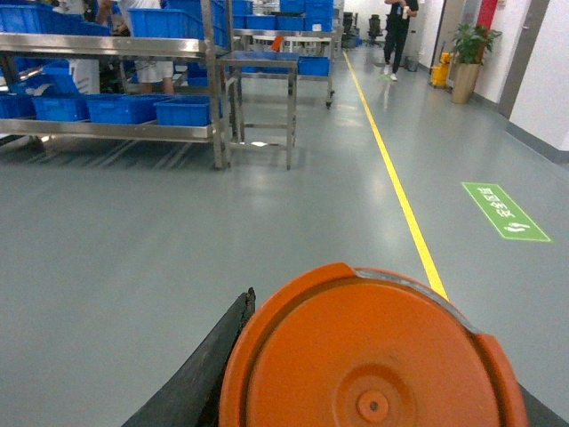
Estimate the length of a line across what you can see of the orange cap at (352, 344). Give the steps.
Physical size ≈ 5.3 cm
Edges: (236, 344), (500, 344)
Apparent size = 500 - 236 = 264 px
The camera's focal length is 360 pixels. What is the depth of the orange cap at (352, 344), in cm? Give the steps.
Distance = focal length * physical size / apparent size = 360 * 5.3 / 264 = 7.2 cm
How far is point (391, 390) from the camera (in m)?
0.07
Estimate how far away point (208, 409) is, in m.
0.06
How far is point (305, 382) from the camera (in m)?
0.07
